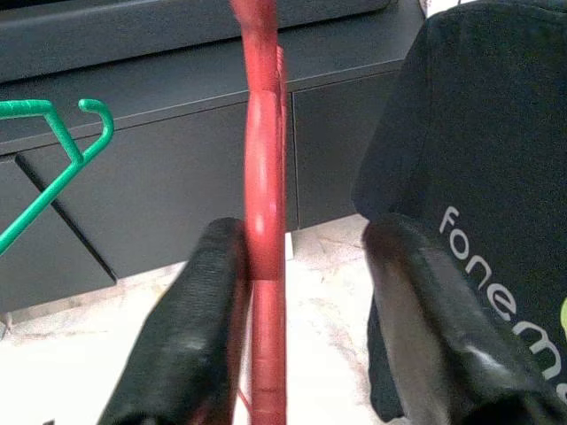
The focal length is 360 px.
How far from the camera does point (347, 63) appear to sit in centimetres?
48.6

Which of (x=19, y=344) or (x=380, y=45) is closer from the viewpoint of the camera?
(x=380, y=45)

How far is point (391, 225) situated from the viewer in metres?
0.086

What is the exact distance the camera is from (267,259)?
88 mm

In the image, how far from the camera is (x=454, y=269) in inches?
2.74

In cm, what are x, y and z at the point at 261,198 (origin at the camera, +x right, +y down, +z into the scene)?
(-0.6, -0.3, 9.0)

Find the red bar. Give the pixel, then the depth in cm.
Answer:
(264, 266), 8.7 cm

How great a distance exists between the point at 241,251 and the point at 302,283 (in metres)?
0.811

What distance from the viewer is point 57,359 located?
2.586 ft

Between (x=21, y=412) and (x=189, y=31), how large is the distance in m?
0.793

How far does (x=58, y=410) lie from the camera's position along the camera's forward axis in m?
0.720

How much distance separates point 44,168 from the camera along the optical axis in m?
0.455

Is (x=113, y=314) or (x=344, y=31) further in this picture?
(x=113, y=314)

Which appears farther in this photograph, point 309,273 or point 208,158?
point 309,273

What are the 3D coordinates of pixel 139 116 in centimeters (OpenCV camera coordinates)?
(-17.9, -11.5, 44.1)

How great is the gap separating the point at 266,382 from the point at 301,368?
721 millimetres

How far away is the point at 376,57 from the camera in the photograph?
0.494 meters

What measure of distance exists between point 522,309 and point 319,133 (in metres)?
0.358
